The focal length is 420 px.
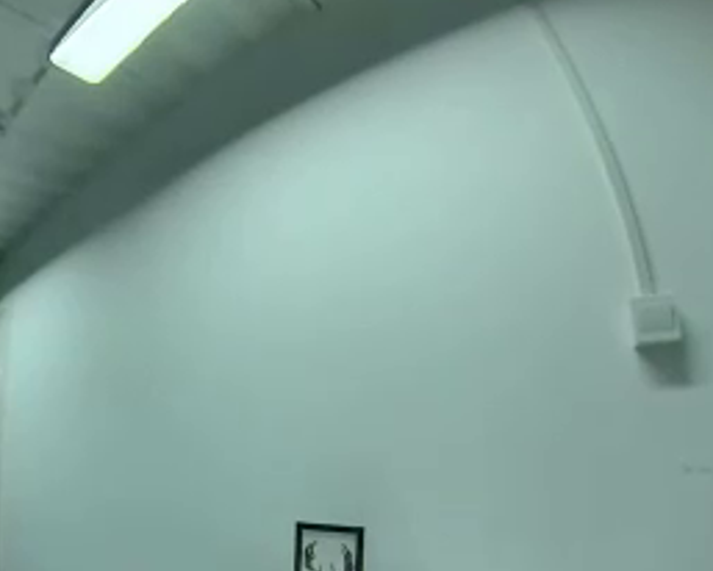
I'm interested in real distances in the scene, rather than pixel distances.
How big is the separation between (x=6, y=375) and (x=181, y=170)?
6.030 ft

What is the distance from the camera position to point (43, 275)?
202.0 cm

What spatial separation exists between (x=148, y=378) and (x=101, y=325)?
0.456 metres

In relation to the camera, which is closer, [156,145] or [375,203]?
[375,203]

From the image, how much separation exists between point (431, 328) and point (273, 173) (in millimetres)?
719

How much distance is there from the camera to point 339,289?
114.7 cm

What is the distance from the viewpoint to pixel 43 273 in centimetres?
202.8

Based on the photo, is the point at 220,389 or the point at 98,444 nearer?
the point at 220,389

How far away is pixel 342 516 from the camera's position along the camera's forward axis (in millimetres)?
942

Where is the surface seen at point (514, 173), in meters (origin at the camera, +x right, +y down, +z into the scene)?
(0.365, -0.258, 1.045)

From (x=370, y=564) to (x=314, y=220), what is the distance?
91.0cm

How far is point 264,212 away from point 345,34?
2.153 feet

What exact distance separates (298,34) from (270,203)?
679mm

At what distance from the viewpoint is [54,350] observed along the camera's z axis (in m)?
1.767

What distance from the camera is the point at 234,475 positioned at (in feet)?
3.611

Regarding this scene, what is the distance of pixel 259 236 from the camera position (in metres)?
1.325

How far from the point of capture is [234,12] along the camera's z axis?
1466mm

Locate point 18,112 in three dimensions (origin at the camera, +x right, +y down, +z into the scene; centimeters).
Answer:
(-137.7, -88.5, 147.5)

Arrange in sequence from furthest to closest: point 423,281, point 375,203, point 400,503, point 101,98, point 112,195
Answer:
point 112,195
point 101,98
point 375,203
point 423,281
point 400,503

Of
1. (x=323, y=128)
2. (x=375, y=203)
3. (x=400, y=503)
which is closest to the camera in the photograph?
(x=400, y=503)

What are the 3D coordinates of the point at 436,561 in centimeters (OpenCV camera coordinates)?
(21.5, 56.5, 83.1)

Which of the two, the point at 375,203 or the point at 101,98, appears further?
the point at 101,98

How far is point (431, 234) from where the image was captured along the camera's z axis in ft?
3.571
